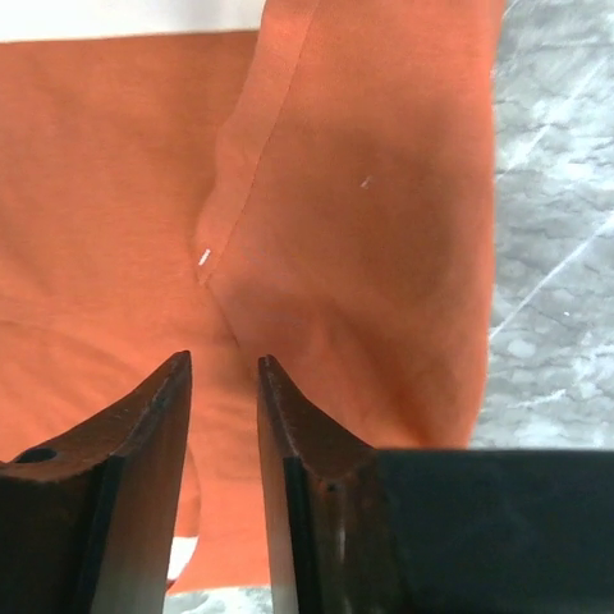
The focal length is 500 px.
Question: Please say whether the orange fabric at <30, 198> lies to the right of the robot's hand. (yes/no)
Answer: no

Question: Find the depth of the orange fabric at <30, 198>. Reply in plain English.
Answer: The orange fabric at <30, 198> lies at roughly 16.5cm from the camera.

